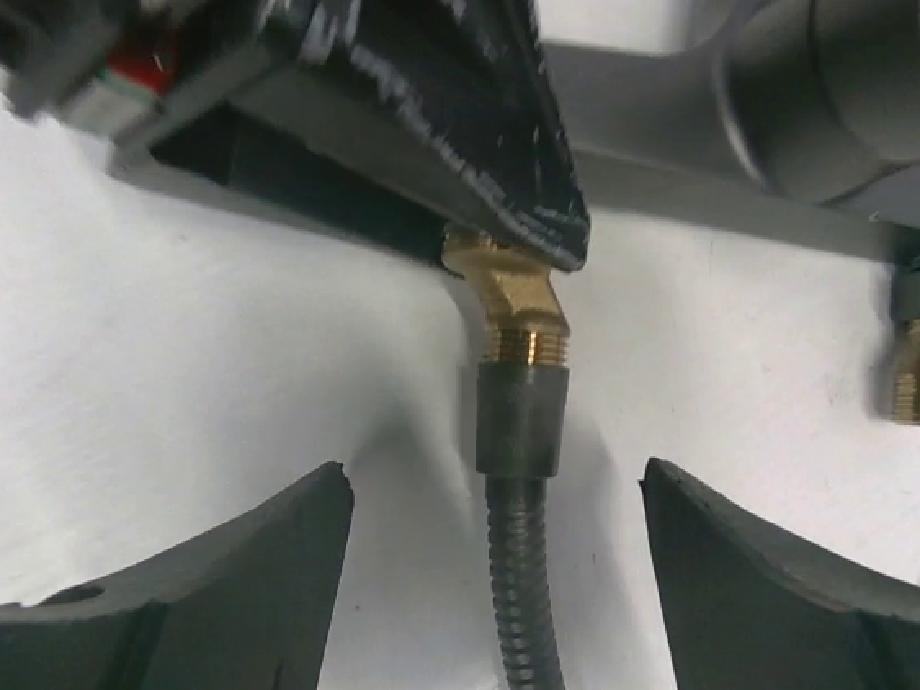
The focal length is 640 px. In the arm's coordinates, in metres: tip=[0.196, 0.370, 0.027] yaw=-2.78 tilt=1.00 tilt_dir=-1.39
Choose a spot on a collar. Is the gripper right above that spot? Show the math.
Collar: pixel (517, 422)
Where the gripper would land: (500, 479)
Error right in the image: about 0.001 m
Error up in the image: about 0.013 m
Image right, in the arm's axes = (cos(yaw), sin(yaw)) = (cos(-2.78), sin(-2.78)) = (-0.935, -0.354)
Image up, in the arm's axes = (-sin(yaw), cos(yaw)) = (0.354, -0.935)
Move = error right * image right + error up * image up = 0.001 * (-0.935, -0.354) + 0.013 * (0.354, -0.935) = (0.004, -0.013) m
Target = tip + move = (0.196, 0.370) + (0.004, -0.013) = (0.200, 0.357) m
Length of the move = sqrt(0.004^2 + (-0.013)^2) = 0.014 m
Lined up (within 0.02 m)? 0.014 < 0.02, so yes
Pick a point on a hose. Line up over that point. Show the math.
Hose: pixel (526, 687)
Where the gripper would land: (500, 479)
Error right in the image: about 0.008 m
Error up in the image: about -0.050 m
Image right, in the arm's axes = (cos(yaw), sin(yaw)) = (cos(-2.78), sin(-2.78)) = (-0.935, -0.354)
Image up, in the arm's axes = (-sin(yaw), cos(yaw)) = (0.354, -0.935)
Move = error right * image right + error up * image up = 0.008 * (-0.935, -0.354) + (-0.050) * (0.354, -0.935) = (-0.025, 0.044) m
Target = tip + move = (0.196, 0.370) + (-0.025, 0.044) = (0.171, 0.414) m
Length of the move = sqrt((-0.025)^2 + 0.044^2) = 0.051 m
Lined up already (within 0.02 m)? 0.051 >= 0.02, so no
